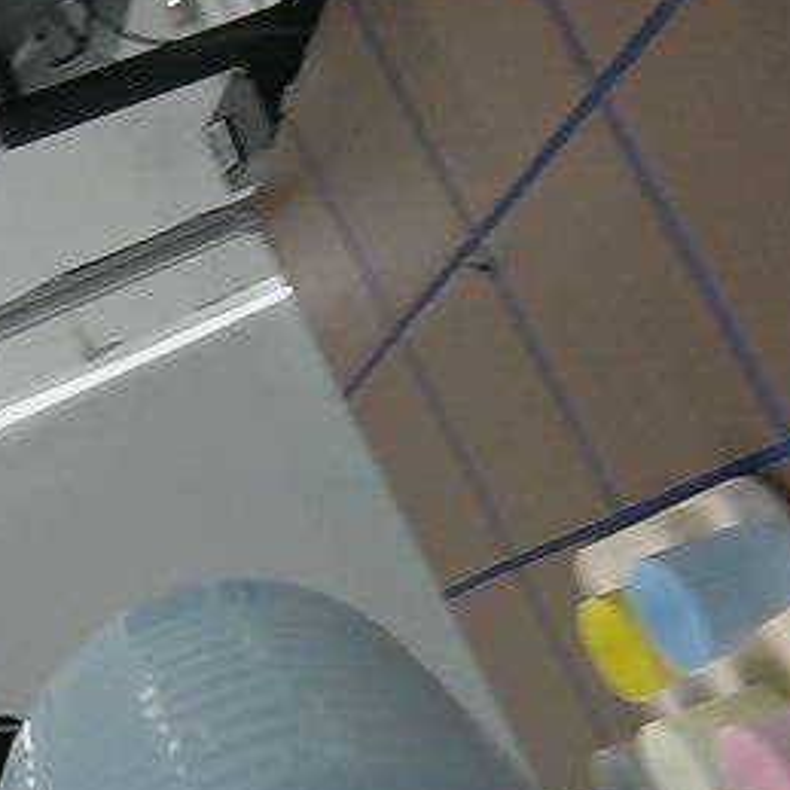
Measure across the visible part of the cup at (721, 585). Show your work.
Physical size ≈ 6.2 cm
Opposite edges: (699, 541), (747, 636)
Size in pixels = √((747 − 699)² + (636 − 541)²) = 106 px
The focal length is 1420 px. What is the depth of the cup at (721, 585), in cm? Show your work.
Distance from the camera = focal length × physical size / size in pixels = 1420 × 6.2 / 106 = 83.1 cm
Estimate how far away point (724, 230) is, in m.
0.784
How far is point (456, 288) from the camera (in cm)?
112.7
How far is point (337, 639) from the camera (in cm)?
17.8
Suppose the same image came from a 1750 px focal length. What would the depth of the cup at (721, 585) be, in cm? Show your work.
Distance from the camera = focal length × physical size / size in pixels = 1750 × 6.2 / 106 = 102.4 cm
